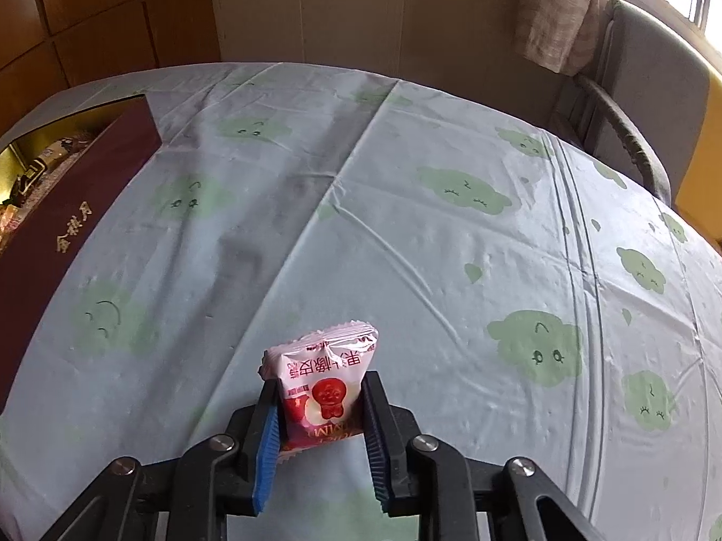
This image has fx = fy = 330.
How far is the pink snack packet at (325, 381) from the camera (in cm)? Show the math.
Physical span ≈ 3.9 cm
Edge pixels: (312, 332), (341, 439)
Span in the image = sqrt((341 - 312)^2 + (439 - 332)^2) = 111 px
Distance = focal length * physical span / span in the image = 330 * 3.9 / 111 = 11.6 cm
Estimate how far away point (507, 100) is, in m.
0.902
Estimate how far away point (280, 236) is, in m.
0.183
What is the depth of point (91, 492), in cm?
5.3
